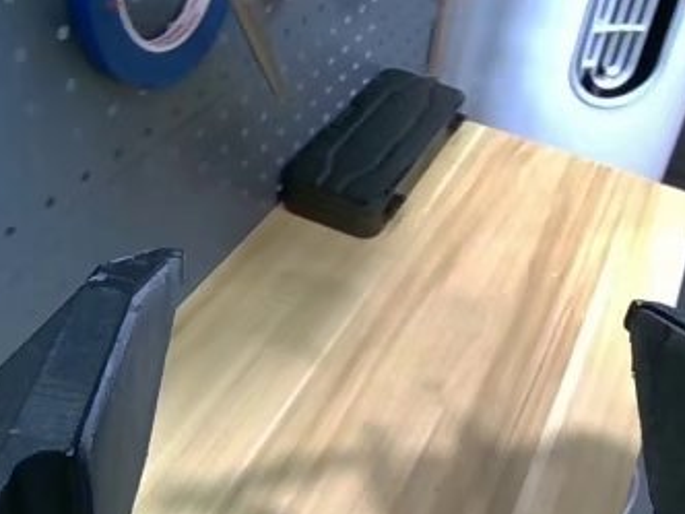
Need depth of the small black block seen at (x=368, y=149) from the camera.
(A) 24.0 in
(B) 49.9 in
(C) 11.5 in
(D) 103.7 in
(A)
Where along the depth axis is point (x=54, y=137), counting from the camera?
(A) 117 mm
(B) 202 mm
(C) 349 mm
(C)
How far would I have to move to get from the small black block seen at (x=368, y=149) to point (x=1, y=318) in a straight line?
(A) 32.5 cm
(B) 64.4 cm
(A)
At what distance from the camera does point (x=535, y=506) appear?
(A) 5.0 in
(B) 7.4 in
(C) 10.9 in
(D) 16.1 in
(D)
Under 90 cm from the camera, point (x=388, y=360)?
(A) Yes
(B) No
(A)
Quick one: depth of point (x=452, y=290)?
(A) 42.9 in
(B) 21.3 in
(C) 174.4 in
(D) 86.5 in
(B)
